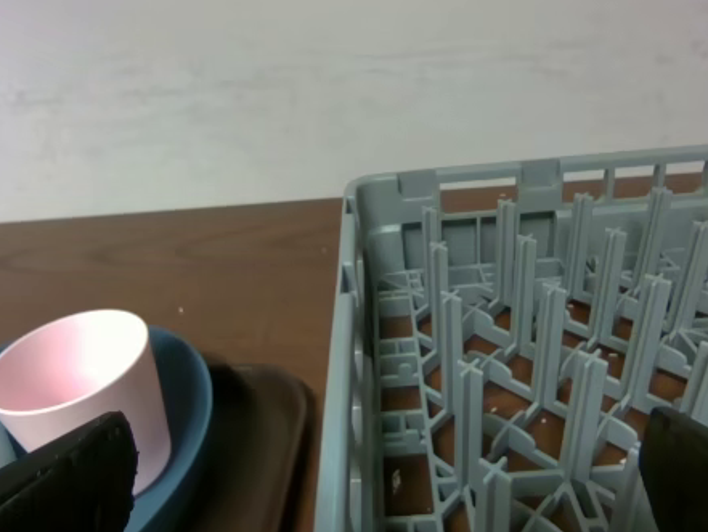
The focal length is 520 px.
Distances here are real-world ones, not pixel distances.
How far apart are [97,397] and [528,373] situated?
24.3 centimetres

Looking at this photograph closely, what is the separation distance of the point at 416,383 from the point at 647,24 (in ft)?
1.458

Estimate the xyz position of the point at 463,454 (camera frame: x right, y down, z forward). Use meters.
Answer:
(0.051, 0.088, 0.242)

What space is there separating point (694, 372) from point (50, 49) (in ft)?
2.094

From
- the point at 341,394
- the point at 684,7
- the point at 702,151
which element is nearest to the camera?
the point at 341,394

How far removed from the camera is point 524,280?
12.92 inches

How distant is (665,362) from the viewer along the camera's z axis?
31.8 centimetres

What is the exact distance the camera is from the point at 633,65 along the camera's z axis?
52.4 centimetres

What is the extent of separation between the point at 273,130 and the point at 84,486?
0.534 metres

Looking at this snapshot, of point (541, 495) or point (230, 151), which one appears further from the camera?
point (230, 151)

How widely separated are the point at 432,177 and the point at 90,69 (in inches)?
15.91

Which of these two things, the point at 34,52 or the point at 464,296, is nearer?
the point at 464,296

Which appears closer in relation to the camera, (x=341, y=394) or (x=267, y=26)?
(x=341, y=394)

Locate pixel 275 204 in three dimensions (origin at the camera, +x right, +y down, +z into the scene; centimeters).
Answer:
(-9.2, -7.2, 61.9)

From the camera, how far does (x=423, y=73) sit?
1.775 ft

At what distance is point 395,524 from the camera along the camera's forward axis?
240mm

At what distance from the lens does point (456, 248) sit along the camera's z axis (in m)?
0.422

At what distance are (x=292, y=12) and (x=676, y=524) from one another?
1.781 feet

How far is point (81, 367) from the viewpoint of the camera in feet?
0.967

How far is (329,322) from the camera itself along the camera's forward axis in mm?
411

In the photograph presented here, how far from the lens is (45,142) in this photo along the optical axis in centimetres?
60.5

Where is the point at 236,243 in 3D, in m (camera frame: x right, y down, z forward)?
(-0.121, -0.023, 0.547)

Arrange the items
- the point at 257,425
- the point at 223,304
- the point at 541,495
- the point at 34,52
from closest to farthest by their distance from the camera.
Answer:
the point at 541,495 → the point at 257,425 → the point at 223,304 → the point at 34,52
